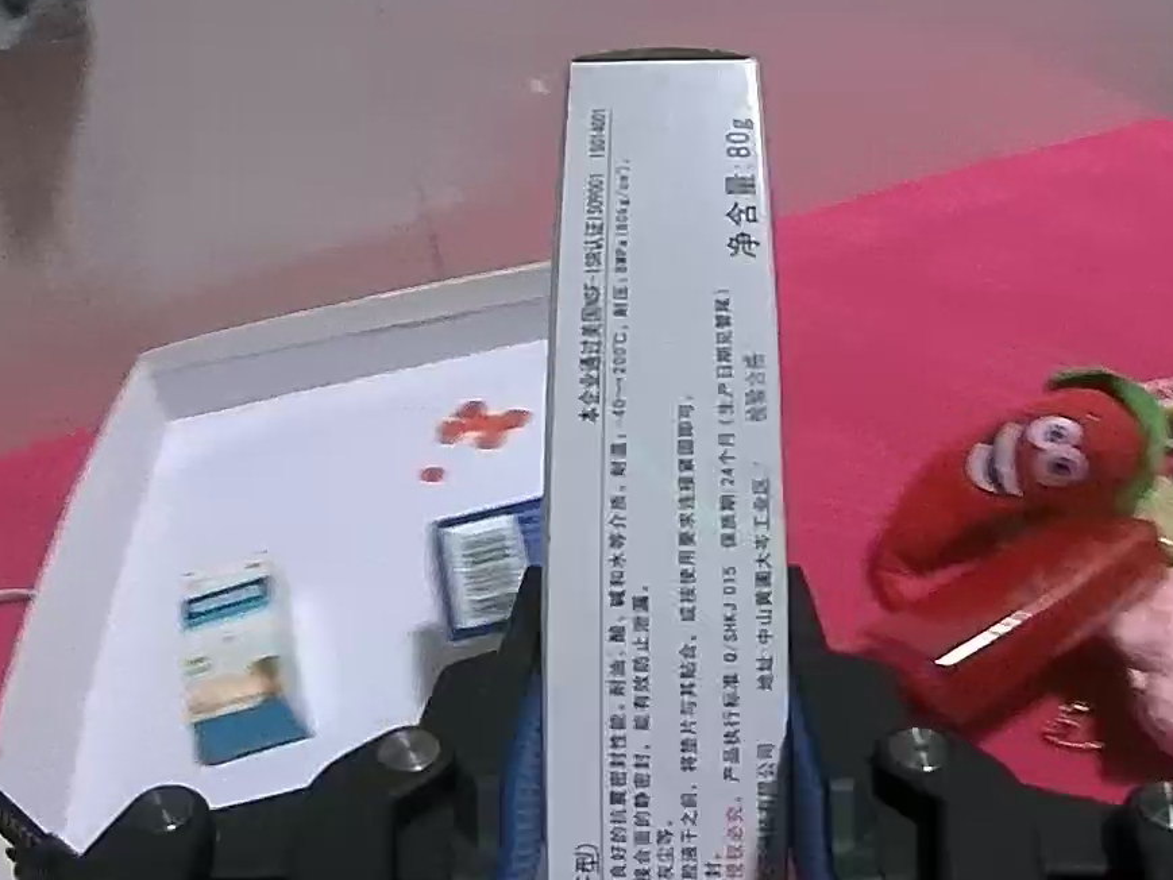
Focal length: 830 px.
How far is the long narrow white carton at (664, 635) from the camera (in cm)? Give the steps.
Real size ≈ 2.8 cm
Edges: (545, 636), (786, 635)
Apparent size = √((786 − 545)² + (636 − 635)²) = 241 px
Depth = focal length × real size ÷ apparent size = 830 × 2.8 ÷ 241 = 9.6 cm
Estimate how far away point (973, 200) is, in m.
0.51
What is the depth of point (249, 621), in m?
0.24
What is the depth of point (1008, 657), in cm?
20.1
